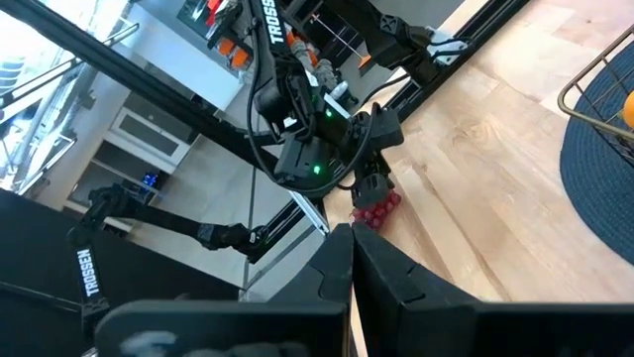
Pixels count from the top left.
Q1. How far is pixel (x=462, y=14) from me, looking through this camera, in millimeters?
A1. 693 mm.

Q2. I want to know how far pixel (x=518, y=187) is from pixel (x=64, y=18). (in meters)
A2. 0.727 m.

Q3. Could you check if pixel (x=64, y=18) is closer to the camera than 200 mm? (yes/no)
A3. No.

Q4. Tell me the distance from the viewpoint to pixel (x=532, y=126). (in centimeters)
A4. 44.1 cm.

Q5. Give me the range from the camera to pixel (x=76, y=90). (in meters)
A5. 4.809 m.

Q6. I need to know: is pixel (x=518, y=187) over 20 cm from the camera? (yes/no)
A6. Yes.

